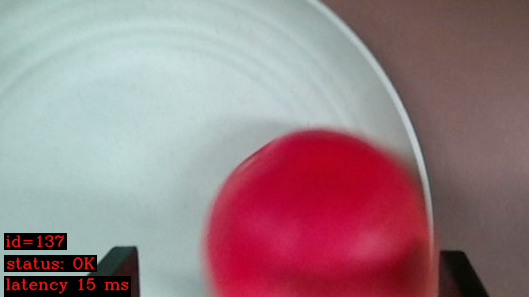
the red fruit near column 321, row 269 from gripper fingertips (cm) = 1.5
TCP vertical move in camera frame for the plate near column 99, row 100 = up
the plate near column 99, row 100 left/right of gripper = left
